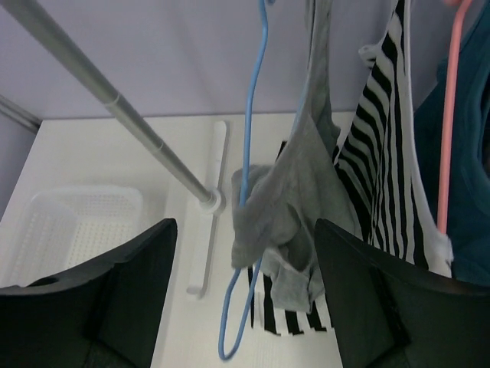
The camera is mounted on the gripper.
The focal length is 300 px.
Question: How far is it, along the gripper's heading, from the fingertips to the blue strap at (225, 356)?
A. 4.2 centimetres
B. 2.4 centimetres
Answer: B.

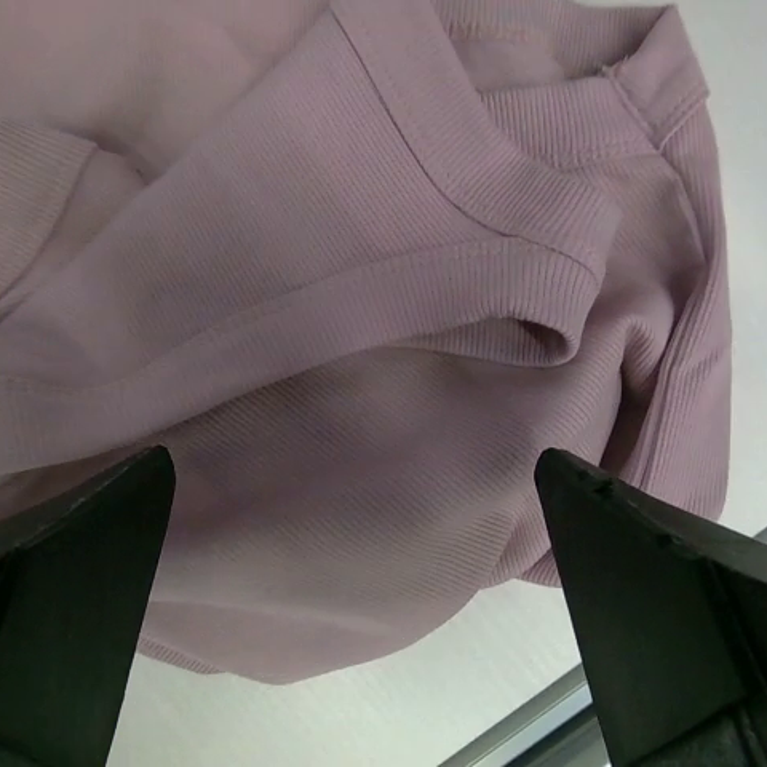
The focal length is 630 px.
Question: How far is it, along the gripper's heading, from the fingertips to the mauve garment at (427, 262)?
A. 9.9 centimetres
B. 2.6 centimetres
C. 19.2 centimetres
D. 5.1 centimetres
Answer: D.

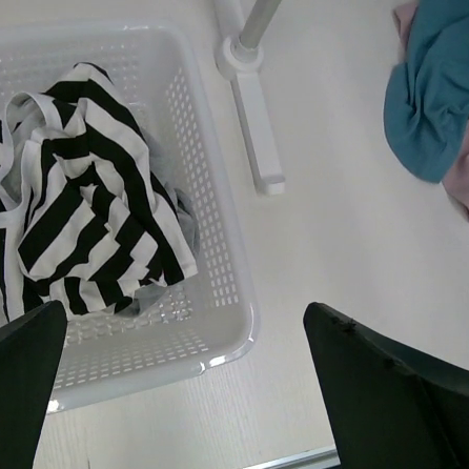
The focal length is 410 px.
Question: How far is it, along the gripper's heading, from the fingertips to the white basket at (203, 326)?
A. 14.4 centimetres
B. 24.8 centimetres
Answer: A.

